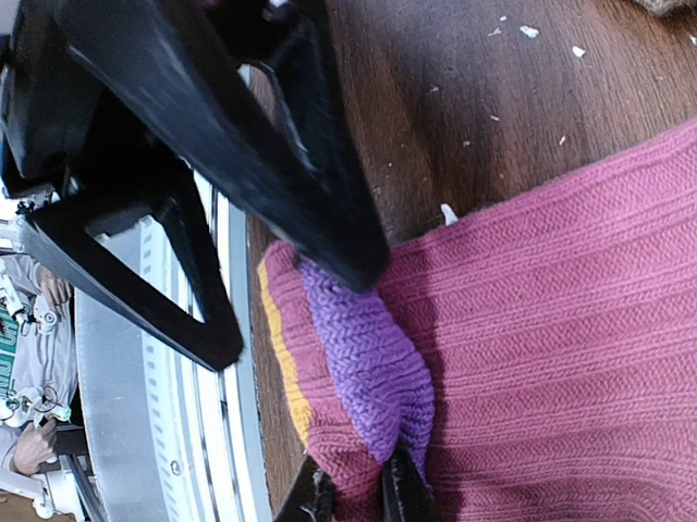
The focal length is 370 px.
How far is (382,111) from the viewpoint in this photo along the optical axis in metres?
0.110

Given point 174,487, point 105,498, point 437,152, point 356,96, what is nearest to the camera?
point 437,152

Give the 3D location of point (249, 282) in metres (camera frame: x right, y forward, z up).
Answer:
(-0.044, 0.153, -0.010)

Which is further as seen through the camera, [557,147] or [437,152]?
[437,152]

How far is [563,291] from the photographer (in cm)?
6.8

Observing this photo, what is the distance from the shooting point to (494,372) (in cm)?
7.5

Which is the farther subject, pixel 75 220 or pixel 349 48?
pixel 349 48

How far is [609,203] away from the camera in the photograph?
0.063m

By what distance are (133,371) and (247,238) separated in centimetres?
18.8

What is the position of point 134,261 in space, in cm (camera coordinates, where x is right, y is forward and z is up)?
(-16.8, 25.1, -0.2)

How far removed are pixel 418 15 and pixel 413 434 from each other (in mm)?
123

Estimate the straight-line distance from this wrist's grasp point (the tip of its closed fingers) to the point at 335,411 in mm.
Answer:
28

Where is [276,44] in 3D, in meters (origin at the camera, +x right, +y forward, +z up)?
(-0.018, 0.077, 0.051)

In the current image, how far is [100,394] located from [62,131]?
0.411 metres

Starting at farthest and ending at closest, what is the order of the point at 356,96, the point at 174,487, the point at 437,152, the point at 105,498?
the point at 105,498, the point at 174,487, the point at 356,96, the point at 437,152

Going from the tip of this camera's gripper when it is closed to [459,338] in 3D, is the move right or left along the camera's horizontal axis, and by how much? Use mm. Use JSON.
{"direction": "right", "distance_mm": 22}

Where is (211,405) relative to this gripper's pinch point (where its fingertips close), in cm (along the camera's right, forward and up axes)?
(-7.2, 7.4, -1.8)

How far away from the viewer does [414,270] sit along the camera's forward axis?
0.292 ft

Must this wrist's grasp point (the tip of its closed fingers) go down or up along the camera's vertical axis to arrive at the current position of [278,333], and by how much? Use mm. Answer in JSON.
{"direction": "up", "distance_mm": 37}

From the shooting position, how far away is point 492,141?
8.6 centimetres

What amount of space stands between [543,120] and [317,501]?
0.100m

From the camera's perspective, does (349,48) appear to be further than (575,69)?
Yes

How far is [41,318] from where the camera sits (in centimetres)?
74.4

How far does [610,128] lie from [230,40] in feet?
0.281

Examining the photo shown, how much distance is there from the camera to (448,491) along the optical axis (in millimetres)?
77

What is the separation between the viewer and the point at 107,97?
0.240 ft

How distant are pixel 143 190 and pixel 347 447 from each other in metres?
0.100
